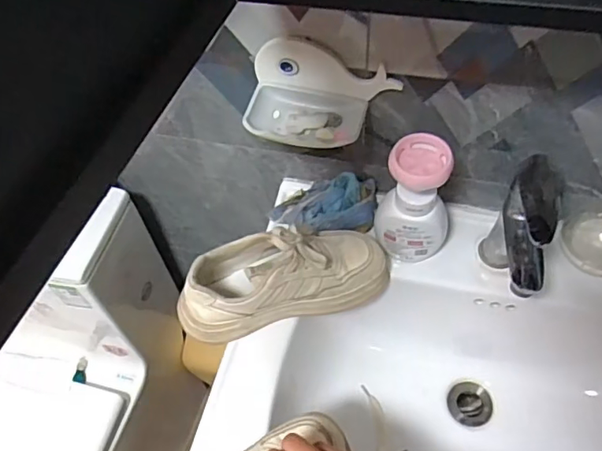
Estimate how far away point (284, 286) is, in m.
0.566
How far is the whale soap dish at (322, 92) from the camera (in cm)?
57.8
